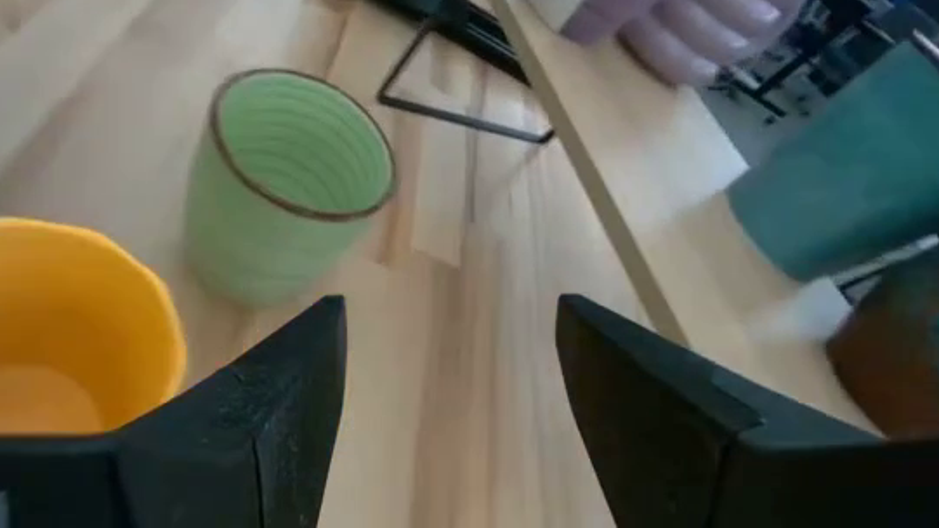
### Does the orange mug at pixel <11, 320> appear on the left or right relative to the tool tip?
Left

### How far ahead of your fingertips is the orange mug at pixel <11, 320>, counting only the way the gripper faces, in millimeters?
79 mm

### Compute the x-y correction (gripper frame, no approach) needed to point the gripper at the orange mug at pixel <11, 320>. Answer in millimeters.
Left: 153 mm, down: 50 mm

